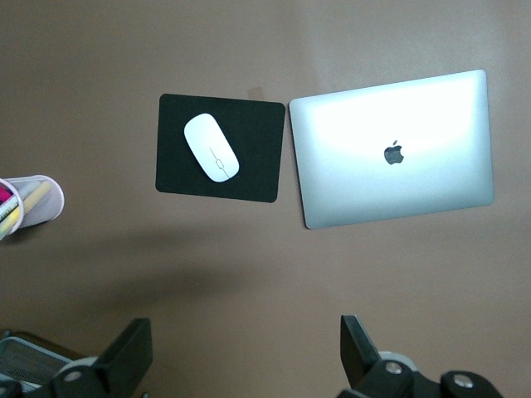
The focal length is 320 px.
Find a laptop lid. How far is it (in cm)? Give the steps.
Location: (399, 149)
Edges: (297, 163), (489, 136)
Apparent span = √((489 - 297)² + (163 - 136)²) = 194 px
True span ≈ 30.3 cm
Depth = focal length · true span / apparent span = 320 · 30.3 / 194 = 50.0 cm
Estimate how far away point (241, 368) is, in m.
0.582
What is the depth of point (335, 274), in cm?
54.8
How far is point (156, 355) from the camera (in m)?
0.588
